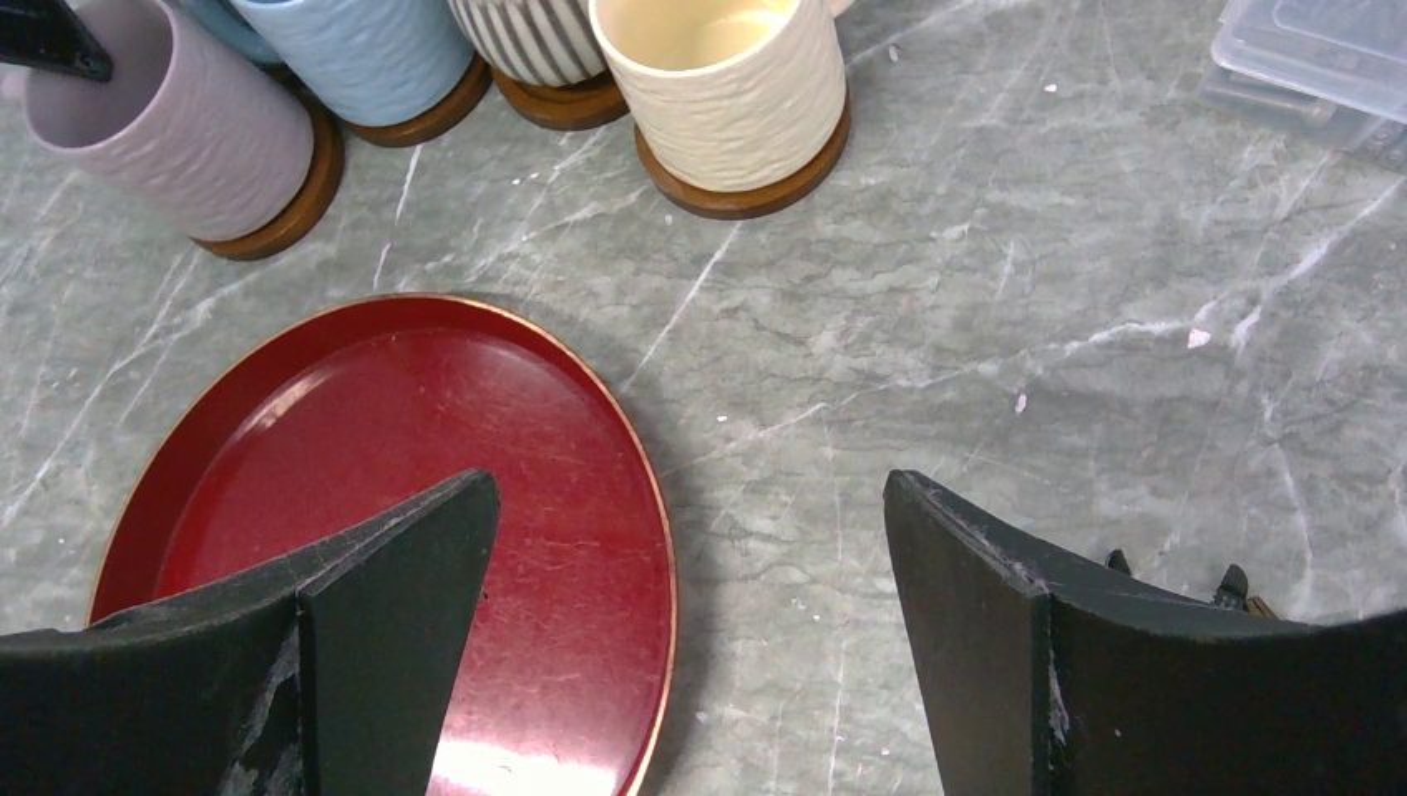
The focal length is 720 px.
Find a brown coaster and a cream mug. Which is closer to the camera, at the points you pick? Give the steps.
Brown coaster: at (417, 131), depth ≈ 40.6 cm
Cream mug: at (725, 65), depth ≈ 26.8 cm
Depths: 26.8 < 40.6
Closer to the camera: cream mug
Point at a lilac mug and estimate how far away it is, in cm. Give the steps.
Position in the image: (188, 133)
Opposite edges: (112, 186), (219, 44)
Span in pixels = √((219 - 112)² + (186 - 44)²) = 178 px
Real span ≈ 8.8 cm
Depth = focal length · real span / span in pixels = 720 · 8.8 / 178 = 35.6 cm
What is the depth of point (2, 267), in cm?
46.9
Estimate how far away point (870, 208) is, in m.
0.341
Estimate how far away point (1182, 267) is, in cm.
30.2
